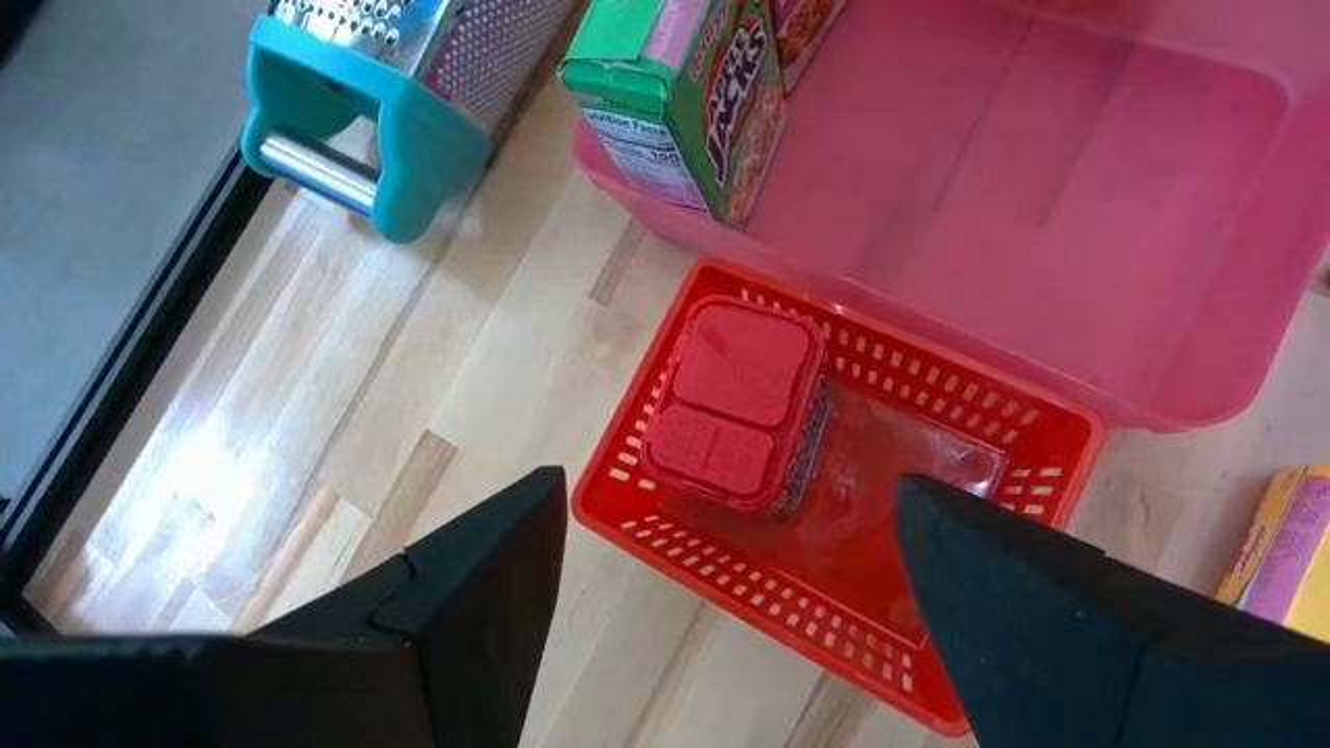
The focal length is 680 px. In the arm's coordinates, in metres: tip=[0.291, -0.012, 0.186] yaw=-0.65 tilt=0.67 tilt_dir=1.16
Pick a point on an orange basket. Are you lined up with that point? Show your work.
Orange basket: at (801, 572)
Where the gripper would land if lowered straight down: (780, 553)
Offset right in the picture ≈ 0.008 m
Offset up in the picture ≈ -0.008 m
Picture right, in the arm's axes = (cos(yaw), sin(yaw)) = (cos(-0.65), sin(-0.65)) = (0.796, -0.605)
Picture up, in the arm's axes = (-sin(yaw), cos(yaw)) = (0.605, 0.796)
Move = offset right · picture right + offset up · picture up = 0.008 · (0.796, -0.605) + (-0.008) · (0.605, 0.796) = (0.002, -0.011) m
New position = tip + move = (0.291, -0.012) + (0.002, -0.011) = (0.293, -0.023) m
Length of the move = √(0.002² + (-0.011)²) = 0.011 m
Lined up (within 0.02 m)? 0.011 < 0.02, so yes
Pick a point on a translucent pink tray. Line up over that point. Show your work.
Translucent pink tray: at (1046, 194)
Where the gripper would land if lowered straight down: (780, 553)
Offset right in the picture ≈ 0.122 m
Offset up in the picture ≈ 0.148 m
Picture right, in the arm's axes = (cos(yaw), sin(yaw)) = (cos(-0.65), sin(-0.65)) = (0.796, -0.605)
Picture up, in the arm's axes = (-sin(yaw), cos(yaw)) = (0.605, 0.796)
Move = offset right · picture right + offset up · picture up = 0.122 · (0.796, -0.605) + 0.148 · (0.605, 0.796) = (0.187, 0.044) m
New position = tip + move = (0.291, -0.012) + (0.187, 0.044) = (0.478, 0.032) m
Length of the move = √(0.187² + 0.044²) = 0.192 m
Lined up before moving (within 0.02 m)? 0.192 ≥ 0.02, so no
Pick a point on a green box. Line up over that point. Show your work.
Green box: at (672, 69)
Where the gripper would land if lowered straight down: (780, 553)
Offset right in the picture ≈ -0.020 m
Offset up in the picture ≈ 0.138 m
Picture right, in the arm's axes = (cos(yaw), sin(yaw)) = (cos(-0.65), sin(-0.65)) = (0.796, -0.605)
Picture up, in the arm's axes = (-sin(yaw), cos(yaw)) = (0.605, 0.796)
Move = offset right · picture right + offset up · picture up = -0.020 · (0.796, -0.605) + 0.138 · (0.605, 0.796) = (0.068, 0.122) m
New position = tip + move = (0.291, -0.012) + (0.068, 0.122) = (0.359, 0.110) m
Length of the move = √(0.068² + 0.122²) = 0.140 m
Lined up before moving (within 0.02 m)? 0.140 ≥ 0.02, so no
